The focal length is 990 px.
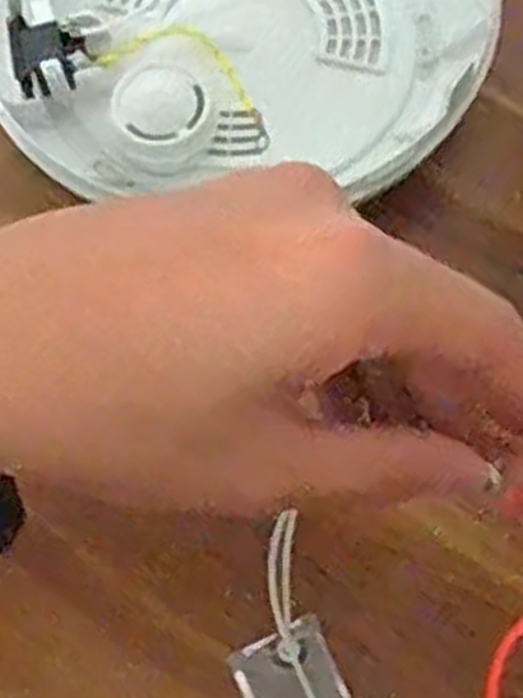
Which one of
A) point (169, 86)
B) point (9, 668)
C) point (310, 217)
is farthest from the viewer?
point (169, 86)

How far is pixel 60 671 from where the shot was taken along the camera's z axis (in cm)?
31.4

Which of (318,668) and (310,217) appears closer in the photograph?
(310,217)

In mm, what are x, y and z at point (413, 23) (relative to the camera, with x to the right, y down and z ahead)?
(64, -137, 418)

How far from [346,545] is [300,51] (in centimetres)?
20.6

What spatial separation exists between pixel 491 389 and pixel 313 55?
0.723 ft

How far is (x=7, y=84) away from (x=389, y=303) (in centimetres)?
22.8

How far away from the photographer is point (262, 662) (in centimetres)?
32.5

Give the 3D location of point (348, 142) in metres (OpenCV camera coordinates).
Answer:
(0.035, -0.083, 0.398)

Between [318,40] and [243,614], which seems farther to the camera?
[318,40]

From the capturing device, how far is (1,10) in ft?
1.312

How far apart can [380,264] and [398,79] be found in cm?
21.3

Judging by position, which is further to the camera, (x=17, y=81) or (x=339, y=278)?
(x=17, y=81)

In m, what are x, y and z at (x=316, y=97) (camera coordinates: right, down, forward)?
(0.023, -0.102, 0.405)

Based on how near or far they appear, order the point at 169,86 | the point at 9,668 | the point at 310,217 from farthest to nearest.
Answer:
the point at 169,86
the point at 9,668
the point at 310,217

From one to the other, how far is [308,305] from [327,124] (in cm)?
20.3

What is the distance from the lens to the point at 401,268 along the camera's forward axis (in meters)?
0.218

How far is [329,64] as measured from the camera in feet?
1.347

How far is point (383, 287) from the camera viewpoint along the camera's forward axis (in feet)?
0.716

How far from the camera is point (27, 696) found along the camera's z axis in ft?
1.020

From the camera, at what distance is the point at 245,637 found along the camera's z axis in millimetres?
327

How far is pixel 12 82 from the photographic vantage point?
0.387 m

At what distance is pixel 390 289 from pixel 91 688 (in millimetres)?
176
